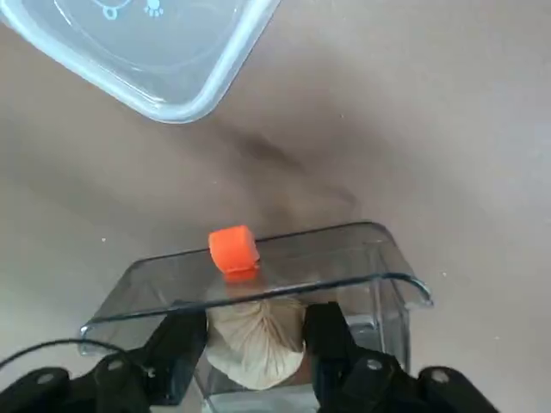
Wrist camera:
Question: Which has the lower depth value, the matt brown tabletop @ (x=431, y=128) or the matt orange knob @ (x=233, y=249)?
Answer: matt orange knob

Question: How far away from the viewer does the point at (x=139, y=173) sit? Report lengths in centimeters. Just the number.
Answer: 19.5

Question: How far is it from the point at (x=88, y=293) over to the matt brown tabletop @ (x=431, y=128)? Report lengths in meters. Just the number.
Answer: 0.253

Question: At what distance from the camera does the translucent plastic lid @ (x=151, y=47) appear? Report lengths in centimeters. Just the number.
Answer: 16.1

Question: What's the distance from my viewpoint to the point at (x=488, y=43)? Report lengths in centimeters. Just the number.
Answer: 15.5

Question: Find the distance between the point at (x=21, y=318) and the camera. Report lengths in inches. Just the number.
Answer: 10.2

